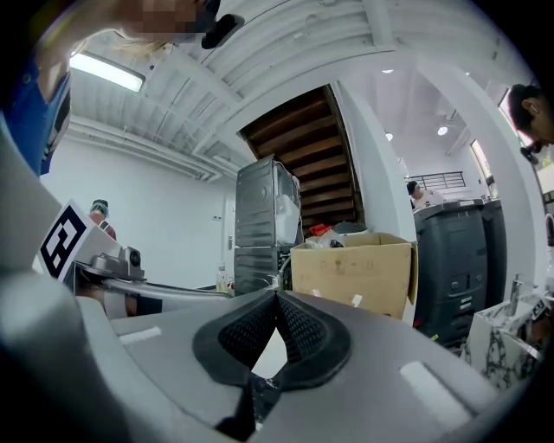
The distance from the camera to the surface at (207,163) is 217 centimetres.
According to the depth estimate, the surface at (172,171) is 201 centimetres from the camera.
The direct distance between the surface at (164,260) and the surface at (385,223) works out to 296 centimetres.
